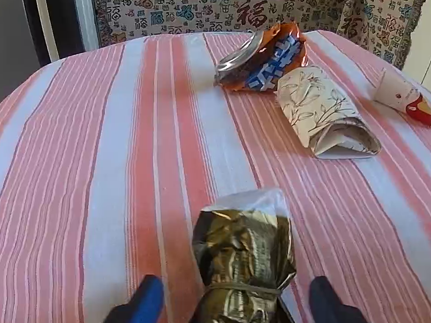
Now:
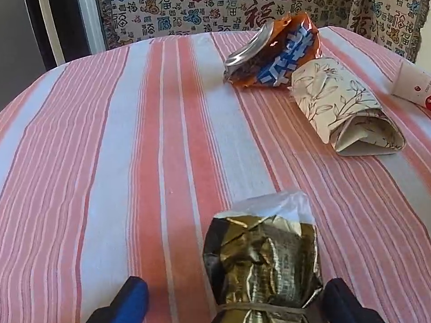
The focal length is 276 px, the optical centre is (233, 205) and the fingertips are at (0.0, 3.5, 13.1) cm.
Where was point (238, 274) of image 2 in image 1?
[222, 259]
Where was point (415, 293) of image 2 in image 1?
[382, 284]
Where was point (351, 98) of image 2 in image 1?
[331, 107]
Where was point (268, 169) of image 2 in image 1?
[251, 168]
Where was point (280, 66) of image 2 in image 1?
[268, 72]
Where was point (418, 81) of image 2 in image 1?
[399, 89]
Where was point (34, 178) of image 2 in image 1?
[35, 173]
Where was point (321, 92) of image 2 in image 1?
[304, 99]
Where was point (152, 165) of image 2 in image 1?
[147, 163]
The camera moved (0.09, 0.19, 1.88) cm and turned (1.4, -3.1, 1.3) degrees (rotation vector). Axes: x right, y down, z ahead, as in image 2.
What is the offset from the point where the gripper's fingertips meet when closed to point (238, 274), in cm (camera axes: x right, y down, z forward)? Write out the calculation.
In image 1: (222, 259)
Lens distortion: small
Corrected for the turn = (222, 259) rotated by (-1.4, 3.1, -1.3) degrees = (238, 266)
Parallax in y = 266 - 274 = -8 px, too small to triangulate
Depth by eye: about 9.7 cm
Right of the camera = (x - centre x) * depth / focal length = (238 - 233) * 9.7 / 276 = 0.2 cm
Down from the camera = (y - centre y) * depth / focal length = (274 - 205) * 9.7 / 276 = 2.4 cm
Offset = (right, down, depth) - fingertips = (0.2, 2.4, 9.7) - (0.0, 3.5, 13.1) = (0.2, -1.1, -3.4) cm
Between the fingers? no
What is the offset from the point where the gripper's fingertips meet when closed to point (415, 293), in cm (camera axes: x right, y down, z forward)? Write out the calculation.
In image 1: (382, 284)
Lens distortion: too large to triangulate
Depth by eye: about 11.4 cm
Right of the camera: about 9.4 cm
Down from the camera: about 4.5 cm
Offset = (right, down, depth) - fingertips = (9.4, 4.5, 11.4) - (0.0, 3.5, 13.1) = (9.4, 1.0, -1.7) cm
Between the fingers? no
